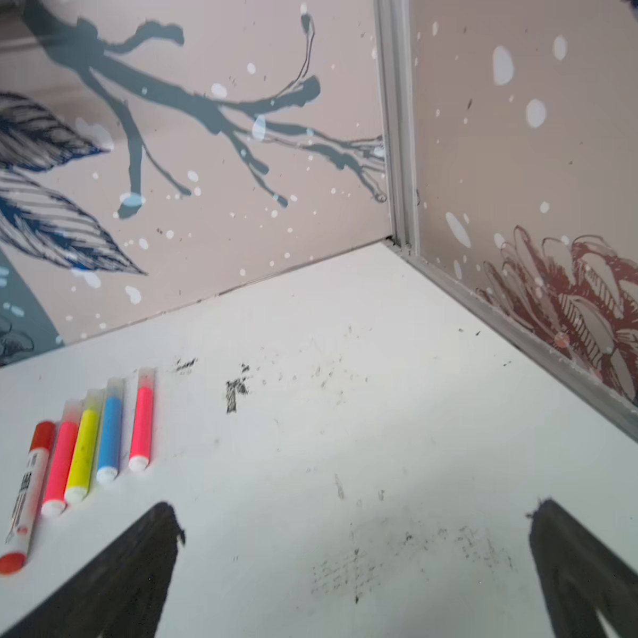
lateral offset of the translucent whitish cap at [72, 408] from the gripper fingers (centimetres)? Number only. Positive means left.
30.0
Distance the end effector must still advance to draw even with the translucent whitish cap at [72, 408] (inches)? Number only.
9.5
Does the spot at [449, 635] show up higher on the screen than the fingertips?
no
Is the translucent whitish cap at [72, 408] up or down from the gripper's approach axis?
down
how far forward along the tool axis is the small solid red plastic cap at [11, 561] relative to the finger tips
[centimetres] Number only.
9.8
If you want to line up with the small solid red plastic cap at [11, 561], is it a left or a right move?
left
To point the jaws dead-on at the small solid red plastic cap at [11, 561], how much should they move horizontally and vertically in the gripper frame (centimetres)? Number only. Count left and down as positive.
[25.0, 18.2]
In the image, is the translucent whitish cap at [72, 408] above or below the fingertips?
above
